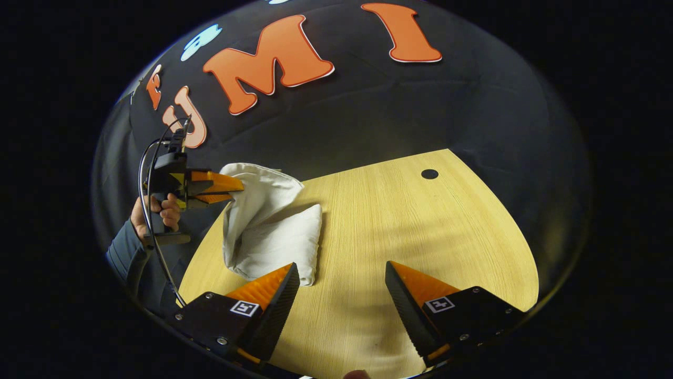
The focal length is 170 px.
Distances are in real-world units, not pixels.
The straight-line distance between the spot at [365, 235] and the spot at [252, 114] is 54.0cm.
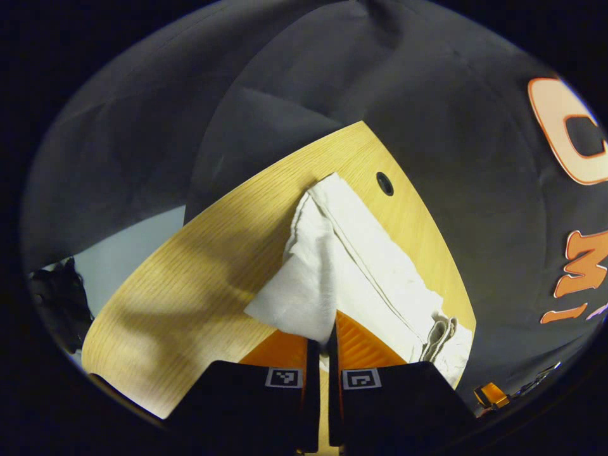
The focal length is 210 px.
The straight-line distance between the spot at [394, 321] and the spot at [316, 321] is 19.0cm.
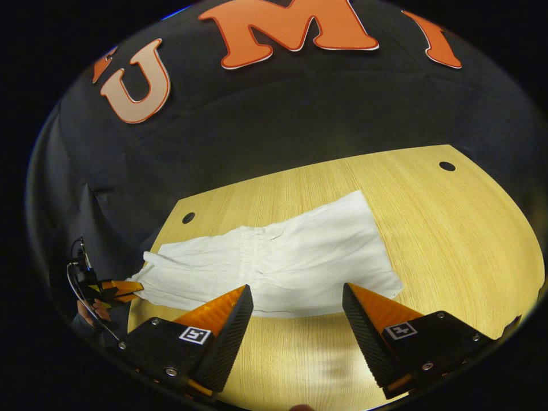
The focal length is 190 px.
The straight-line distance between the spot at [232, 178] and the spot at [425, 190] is 60.4cm.
